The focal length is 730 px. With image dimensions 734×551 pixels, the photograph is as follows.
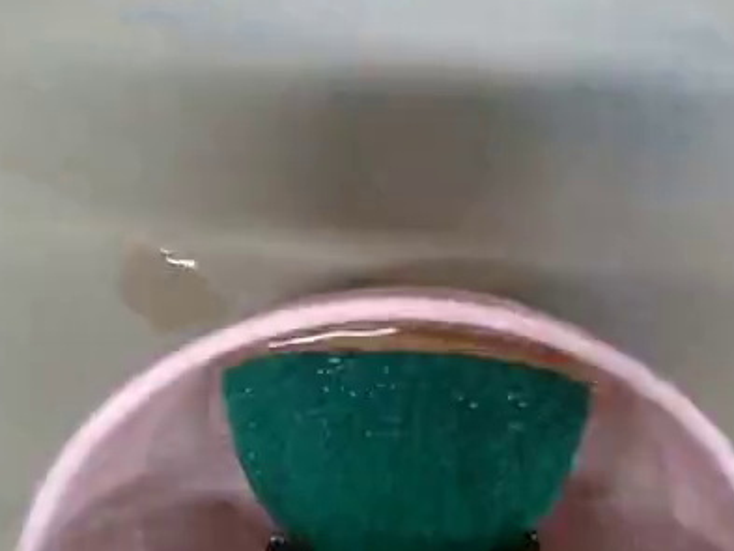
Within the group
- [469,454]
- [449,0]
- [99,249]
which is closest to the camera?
[469,454]

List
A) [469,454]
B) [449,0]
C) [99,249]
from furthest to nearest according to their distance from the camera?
[99,249] → [449,0] → [469,454]

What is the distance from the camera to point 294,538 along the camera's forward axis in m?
0.13

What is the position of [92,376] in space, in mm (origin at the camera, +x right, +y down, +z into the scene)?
(-64, 24, 176)

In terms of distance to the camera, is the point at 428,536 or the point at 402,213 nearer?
the point at 428,536

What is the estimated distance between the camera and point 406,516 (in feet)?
0.40

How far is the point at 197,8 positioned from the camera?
15.0 cm

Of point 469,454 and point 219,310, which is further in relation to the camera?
point 219,310

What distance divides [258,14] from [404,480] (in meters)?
0.10

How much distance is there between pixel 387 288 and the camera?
158mm

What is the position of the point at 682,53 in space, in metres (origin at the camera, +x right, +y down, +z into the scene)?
(0.063, -0.044, 0.140)

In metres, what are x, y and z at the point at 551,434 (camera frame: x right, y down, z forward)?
(0.033, 0.028, 0.123)

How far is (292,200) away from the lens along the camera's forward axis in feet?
0.52

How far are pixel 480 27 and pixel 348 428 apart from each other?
0.08 meters

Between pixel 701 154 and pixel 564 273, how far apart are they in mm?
38

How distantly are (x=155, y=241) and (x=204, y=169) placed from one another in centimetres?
2.0

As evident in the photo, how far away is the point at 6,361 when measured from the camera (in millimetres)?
178

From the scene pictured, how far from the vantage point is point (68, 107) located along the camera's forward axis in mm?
159

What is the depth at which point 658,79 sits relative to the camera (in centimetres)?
14.2

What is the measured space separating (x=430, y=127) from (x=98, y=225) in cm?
7.5

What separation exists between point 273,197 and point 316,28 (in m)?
0.04

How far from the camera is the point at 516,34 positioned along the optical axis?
0.14 meters
